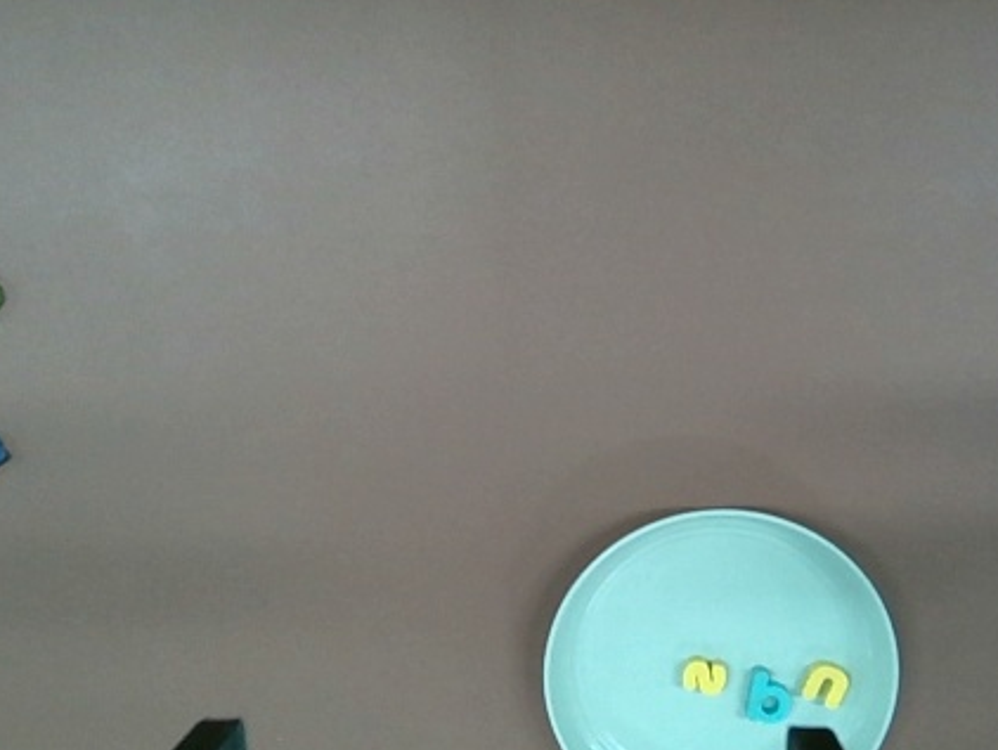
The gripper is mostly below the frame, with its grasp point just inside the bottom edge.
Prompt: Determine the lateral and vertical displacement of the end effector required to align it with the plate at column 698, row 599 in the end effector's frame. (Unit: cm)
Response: To center the plate at column 698, row 599 on the tool axis, the gripper moves 7.9 cm to the right and 8.9 cm down.

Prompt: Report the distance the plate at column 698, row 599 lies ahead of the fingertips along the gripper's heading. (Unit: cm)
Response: The remaining forward travel before the fingers are even with the plate at column 698, row 599 is 35.2 cm.

